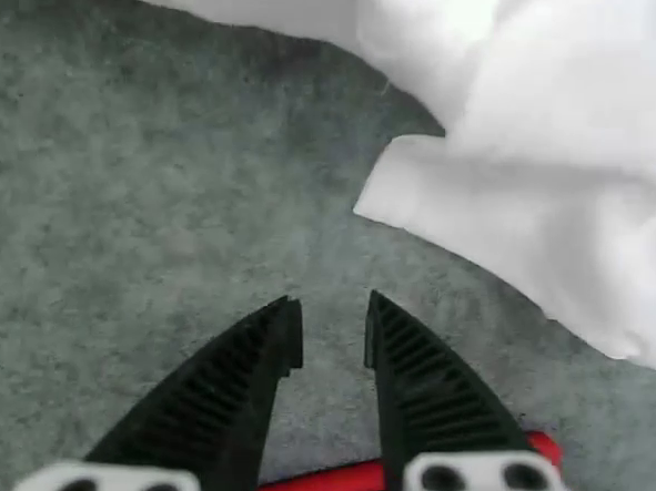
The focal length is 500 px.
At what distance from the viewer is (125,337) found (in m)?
0.177

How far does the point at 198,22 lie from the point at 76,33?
33 mm

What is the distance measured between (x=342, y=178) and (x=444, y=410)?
8.8cm

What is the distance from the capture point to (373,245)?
0.172 metres

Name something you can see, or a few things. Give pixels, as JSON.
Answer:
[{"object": "white shirt", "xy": [516, 198]}]

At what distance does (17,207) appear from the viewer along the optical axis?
0.507ft

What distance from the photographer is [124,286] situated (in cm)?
16.8

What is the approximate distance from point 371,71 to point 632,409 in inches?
7.22

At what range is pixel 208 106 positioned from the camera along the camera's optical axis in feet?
0.486

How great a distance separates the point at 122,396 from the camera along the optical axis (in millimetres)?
186

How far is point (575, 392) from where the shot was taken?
20.9 cm

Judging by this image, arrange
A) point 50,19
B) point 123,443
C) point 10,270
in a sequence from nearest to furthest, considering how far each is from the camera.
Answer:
point 123,443, point 50,19, point 10,270

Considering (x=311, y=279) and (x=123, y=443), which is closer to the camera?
(x=123, y=443)

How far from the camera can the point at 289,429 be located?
0.202 m

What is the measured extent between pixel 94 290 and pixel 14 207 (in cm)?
3.5

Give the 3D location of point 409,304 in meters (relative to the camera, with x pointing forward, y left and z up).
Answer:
(0.183, -0.030, -0.021)

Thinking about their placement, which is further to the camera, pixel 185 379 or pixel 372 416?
pixel 372 416

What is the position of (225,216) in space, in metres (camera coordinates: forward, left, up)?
(0.162, 0.033, 0.009)
